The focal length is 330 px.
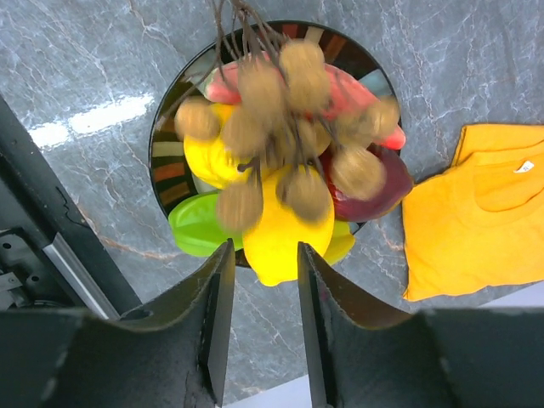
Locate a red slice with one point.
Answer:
(352, 89)

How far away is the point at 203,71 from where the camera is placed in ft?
0.789

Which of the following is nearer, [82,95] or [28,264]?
[82,95]

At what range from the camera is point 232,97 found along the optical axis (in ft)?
0.700

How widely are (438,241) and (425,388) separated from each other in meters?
0.397

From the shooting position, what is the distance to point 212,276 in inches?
3.71

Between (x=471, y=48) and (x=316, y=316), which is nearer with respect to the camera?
(x=316, y=316)

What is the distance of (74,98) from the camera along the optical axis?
9.92 inches

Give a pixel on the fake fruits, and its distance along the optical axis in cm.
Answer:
(285,233), 21.7 cm

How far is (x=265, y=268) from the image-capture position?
228mm

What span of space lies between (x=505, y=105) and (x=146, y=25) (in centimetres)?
35.2

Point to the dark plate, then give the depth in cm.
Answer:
[167,170], 27.0 cm

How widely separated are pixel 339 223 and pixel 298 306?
0.164 m

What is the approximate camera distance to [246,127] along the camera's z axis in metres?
0.160

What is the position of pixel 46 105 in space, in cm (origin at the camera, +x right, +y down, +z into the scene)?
(-17.1, -7.5, 25.0)

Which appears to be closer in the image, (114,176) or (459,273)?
(114,176)

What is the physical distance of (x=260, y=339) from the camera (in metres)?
0.427

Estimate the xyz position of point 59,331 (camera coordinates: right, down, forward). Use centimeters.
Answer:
(-2.1, 1.2, 3.2)

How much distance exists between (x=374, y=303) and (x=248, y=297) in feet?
1.059

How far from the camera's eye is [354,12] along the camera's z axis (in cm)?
26.8
